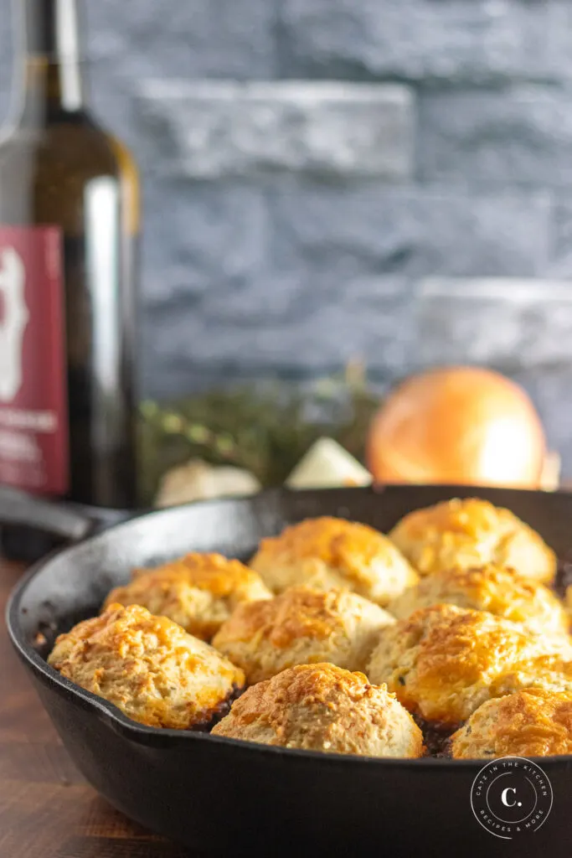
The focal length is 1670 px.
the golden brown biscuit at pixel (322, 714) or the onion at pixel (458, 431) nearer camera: golden brown biscuit
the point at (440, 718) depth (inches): 20.3
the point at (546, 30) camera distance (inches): 36.7
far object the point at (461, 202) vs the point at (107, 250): point at (461, 202)
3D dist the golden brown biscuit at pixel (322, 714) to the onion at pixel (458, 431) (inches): 14.1
